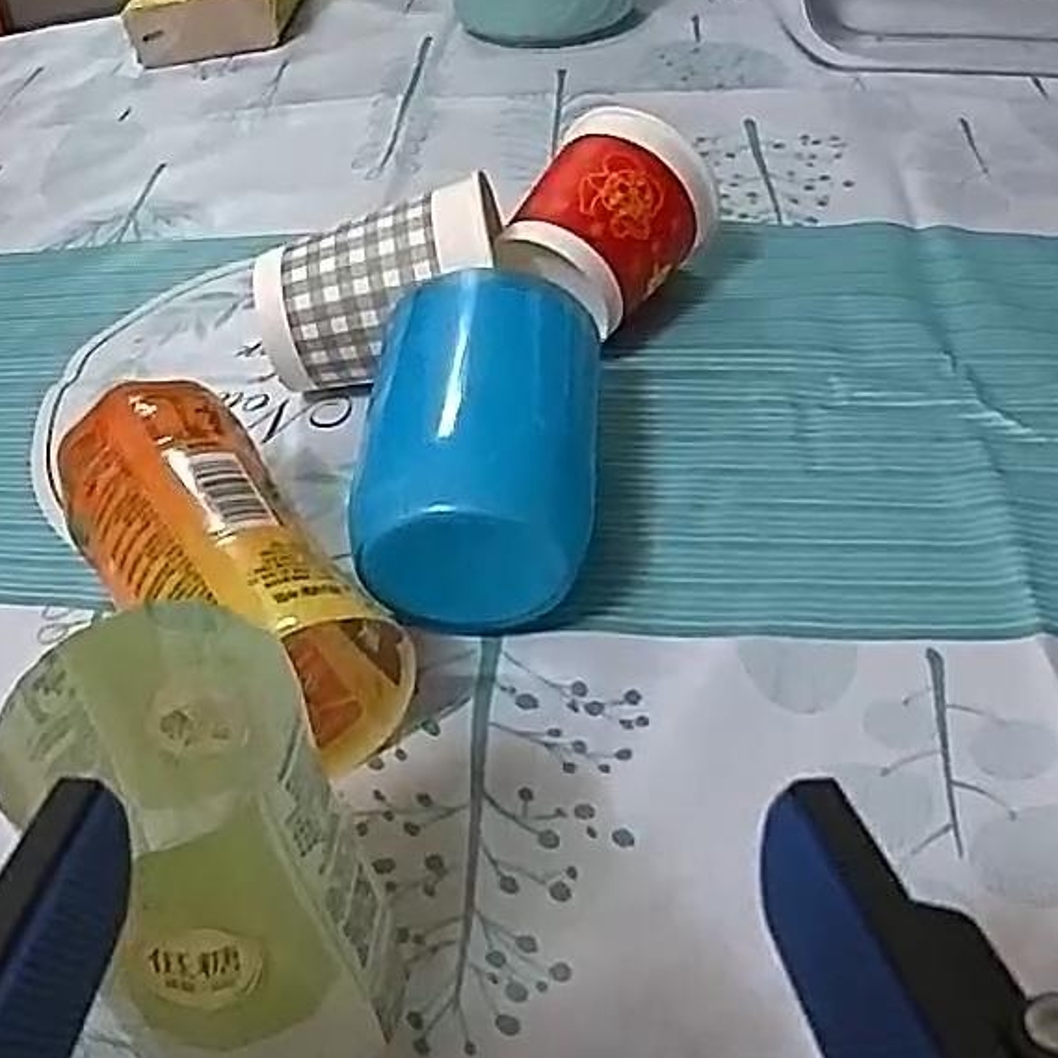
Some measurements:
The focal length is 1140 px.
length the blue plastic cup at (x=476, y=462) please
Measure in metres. Lengthwise, the blue plastic cup at (x=476, y=462) comes in at around 0.11 metres.
